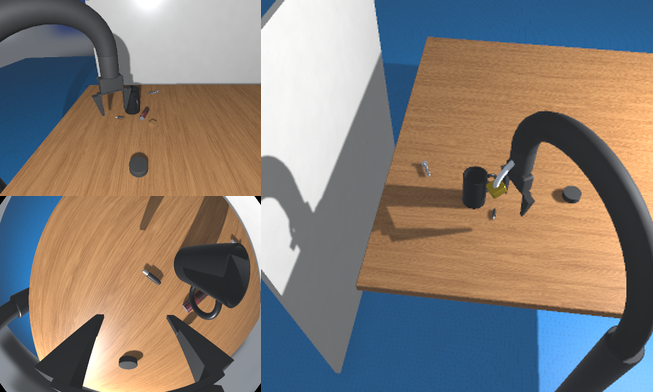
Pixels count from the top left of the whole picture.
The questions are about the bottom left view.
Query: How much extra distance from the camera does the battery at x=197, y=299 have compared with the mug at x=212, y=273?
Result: 9.1 centimeters
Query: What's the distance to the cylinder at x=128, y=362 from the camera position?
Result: 22.2 centimeters
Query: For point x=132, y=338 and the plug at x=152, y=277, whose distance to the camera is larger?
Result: Point x=132, y=338
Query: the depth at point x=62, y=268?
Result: 15.7 centimeters
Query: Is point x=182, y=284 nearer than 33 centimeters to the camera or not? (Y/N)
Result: Y
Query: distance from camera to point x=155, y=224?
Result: 13.3 centimeters
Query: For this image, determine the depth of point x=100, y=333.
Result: 20.9 centimeters
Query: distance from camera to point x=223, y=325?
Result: 21.6 centimeters
